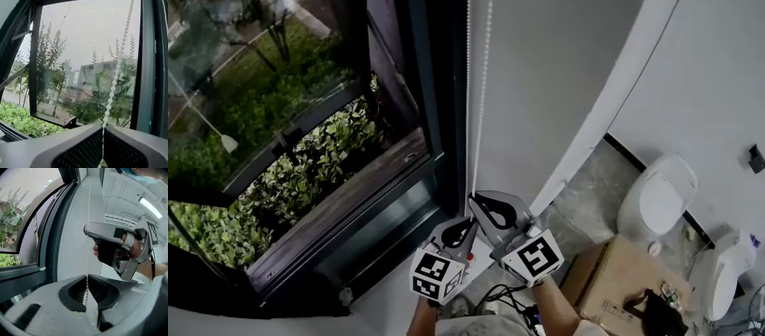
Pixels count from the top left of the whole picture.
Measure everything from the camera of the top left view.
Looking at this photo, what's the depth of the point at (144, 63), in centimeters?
About 27.6 cm.
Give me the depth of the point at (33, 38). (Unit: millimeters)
About 685 mm.
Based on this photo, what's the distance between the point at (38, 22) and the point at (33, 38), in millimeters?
About 101 mm.
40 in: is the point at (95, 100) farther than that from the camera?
No.
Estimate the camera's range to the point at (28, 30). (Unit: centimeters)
About 66.3 cm.
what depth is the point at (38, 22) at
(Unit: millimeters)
About 667 mm.
